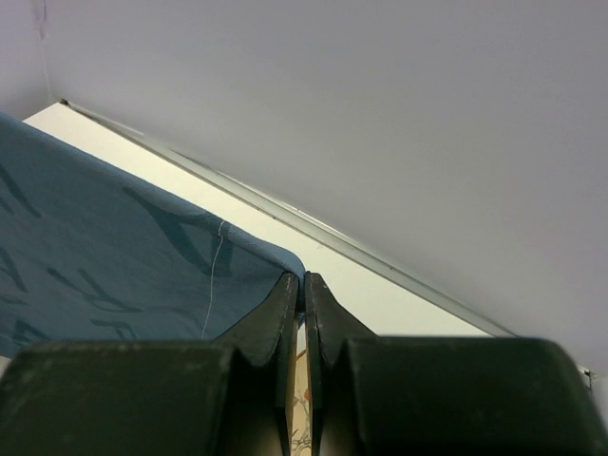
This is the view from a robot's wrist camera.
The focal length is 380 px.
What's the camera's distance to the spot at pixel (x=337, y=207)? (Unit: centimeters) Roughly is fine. around 65 centimeters
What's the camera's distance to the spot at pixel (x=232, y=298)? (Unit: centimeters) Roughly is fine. around 18 centimeters
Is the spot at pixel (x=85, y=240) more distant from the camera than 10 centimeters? yep
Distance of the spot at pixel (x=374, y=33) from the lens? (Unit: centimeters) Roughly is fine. around 43 centimeters
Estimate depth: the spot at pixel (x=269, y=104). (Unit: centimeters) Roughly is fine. around 57 centimeters
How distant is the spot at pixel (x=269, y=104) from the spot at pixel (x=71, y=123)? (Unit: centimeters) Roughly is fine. around 43 centimeters
